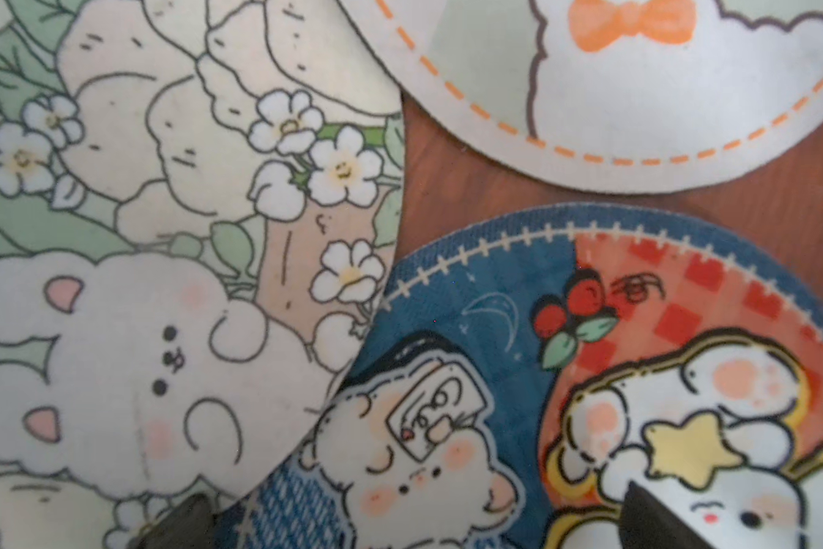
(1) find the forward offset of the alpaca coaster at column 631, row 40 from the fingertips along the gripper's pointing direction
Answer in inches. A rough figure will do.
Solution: Something like 2 inches.
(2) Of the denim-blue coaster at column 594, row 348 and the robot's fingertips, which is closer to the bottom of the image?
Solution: The robot's fingertips are closer to the bottom edge than the denim-blue coaster at column 594, row 348.
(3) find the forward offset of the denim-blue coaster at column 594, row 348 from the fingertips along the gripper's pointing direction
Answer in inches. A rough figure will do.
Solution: Something like 1 inch.
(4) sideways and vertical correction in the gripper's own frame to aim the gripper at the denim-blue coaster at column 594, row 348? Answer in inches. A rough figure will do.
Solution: It's 2 inches to the right and 1 inch up in the gripper's frame.
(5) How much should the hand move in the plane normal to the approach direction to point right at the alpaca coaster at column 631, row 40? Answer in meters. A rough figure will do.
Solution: The alignment correction needed for the alpaca coaster at column 631, row 40 in the gripper's own frame is 0.05 meters to the right and 0.09 meters up.
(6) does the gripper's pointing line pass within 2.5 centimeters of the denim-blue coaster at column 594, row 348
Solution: No.
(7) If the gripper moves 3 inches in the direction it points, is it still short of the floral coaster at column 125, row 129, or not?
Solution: No.
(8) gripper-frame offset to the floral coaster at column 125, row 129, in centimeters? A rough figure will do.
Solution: In gripper coordinates, the offset from the fingertips to the floral coaster at column 125, row 129 is 6 centimeters to the left, 7 centimeters up and 3 centimeters forward.
